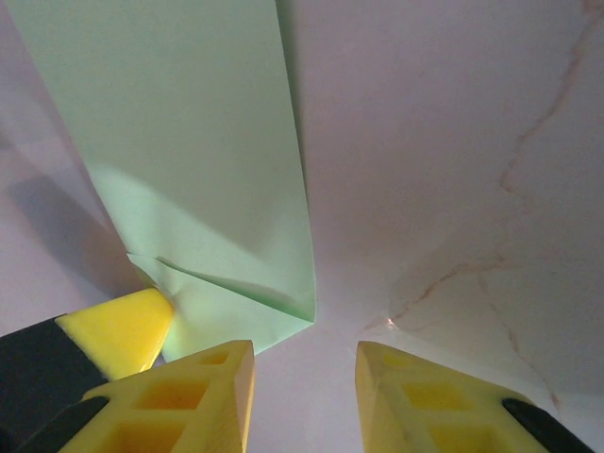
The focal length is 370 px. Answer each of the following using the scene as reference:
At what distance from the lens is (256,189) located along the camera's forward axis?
0.101 metres

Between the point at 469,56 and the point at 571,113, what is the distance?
1.8 centimetres

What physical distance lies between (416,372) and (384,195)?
0.037 metres

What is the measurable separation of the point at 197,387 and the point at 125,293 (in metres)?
0.139

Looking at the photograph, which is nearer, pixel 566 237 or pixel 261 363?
pixel 566 237

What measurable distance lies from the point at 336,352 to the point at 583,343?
64 mm

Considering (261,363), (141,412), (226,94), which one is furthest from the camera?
(261,363)

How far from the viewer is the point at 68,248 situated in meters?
0.210

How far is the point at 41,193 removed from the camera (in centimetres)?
19.6

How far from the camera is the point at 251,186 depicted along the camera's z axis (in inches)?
3.99

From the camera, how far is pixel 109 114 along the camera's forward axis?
0.400 ft

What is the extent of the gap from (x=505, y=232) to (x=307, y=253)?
49 millimetres

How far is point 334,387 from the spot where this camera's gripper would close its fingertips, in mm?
37

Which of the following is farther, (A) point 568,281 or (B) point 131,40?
(B) point 131,40

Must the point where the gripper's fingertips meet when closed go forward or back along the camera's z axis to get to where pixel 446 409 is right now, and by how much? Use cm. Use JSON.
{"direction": "back", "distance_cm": 2.2}

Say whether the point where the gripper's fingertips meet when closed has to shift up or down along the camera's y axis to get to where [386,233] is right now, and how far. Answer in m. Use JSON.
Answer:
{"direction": "up", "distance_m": 0.032}

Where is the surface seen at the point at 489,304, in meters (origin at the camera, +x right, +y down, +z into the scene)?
(0.040, 0.016, 0.078)

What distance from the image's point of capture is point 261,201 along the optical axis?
10.2 cm

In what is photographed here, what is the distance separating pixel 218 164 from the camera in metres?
0.104

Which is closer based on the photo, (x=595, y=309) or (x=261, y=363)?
(x=595, y=309)

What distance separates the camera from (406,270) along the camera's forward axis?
86 millimetres

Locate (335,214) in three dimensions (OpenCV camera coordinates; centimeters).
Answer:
(0.9, -0.3, 9.0)

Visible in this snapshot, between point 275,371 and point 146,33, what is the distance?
11.8cm

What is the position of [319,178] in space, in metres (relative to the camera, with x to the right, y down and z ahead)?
(0.005, -0.011, 0.088)

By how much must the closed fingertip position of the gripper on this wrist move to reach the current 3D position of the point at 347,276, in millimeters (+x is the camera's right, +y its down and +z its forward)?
(11, -20, 3)

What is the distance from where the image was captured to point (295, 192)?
0.094 meters

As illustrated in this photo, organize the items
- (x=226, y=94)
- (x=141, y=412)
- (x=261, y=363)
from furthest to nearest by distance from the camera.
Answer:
(x=261, y=363)
(x=226, y=94)
(x=141, y=412)
